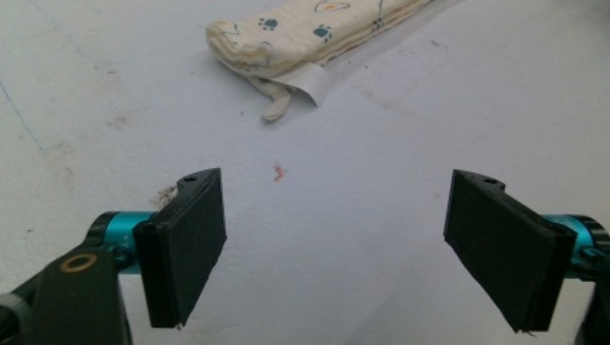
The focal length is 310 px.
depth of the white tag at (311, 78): 21cm
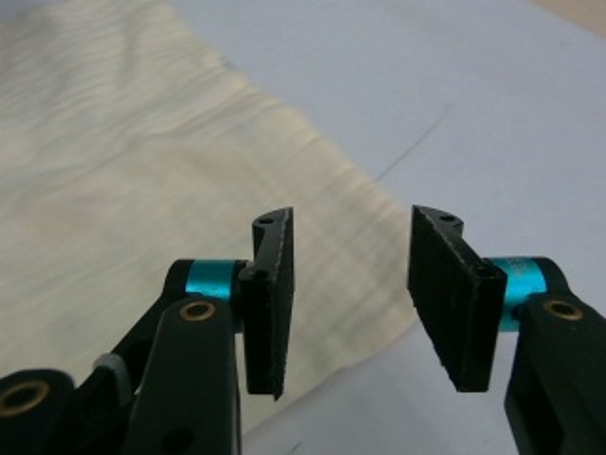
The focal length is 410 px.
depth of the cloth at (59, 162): 20cm
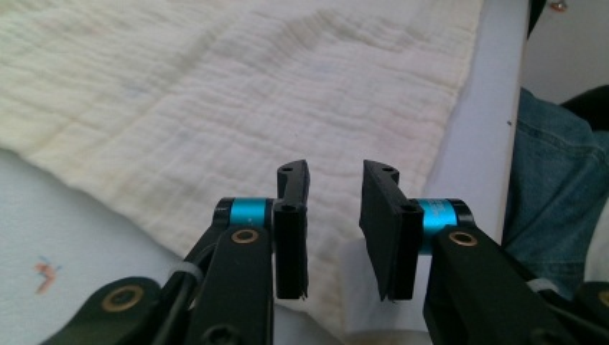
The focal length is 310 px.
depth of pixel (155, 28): 19cm
